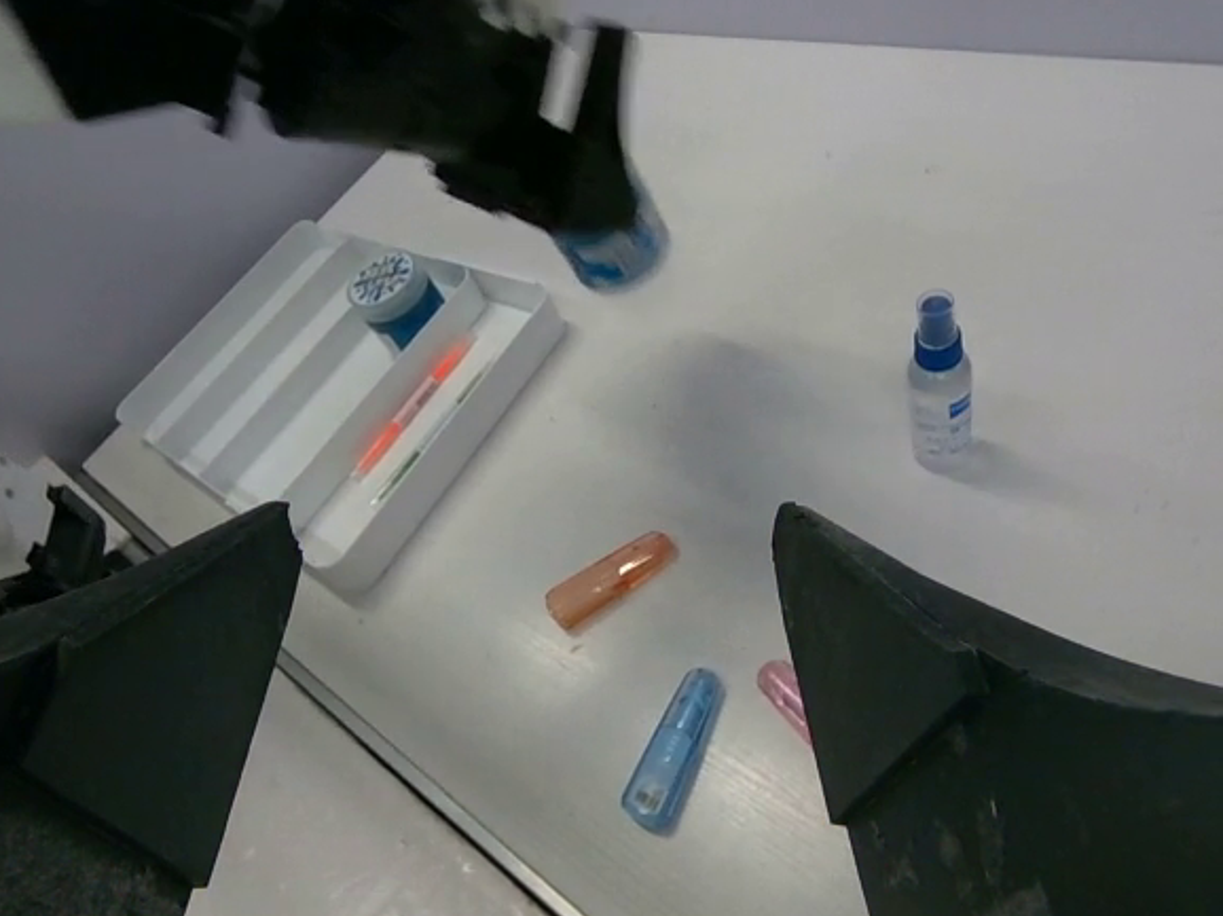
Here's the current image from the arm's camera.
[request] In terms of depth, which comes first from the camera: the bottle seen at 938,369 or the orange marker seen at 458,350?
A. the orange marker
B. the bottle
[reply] B.
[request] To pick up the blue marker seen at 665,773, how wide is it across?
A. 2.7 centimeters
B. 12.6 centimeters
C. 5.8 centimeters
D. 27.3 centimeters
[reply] A.
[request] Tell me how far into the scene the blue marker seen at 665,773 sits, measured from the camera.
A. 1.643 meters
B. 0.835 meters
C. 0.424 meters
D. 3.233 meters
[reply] C.
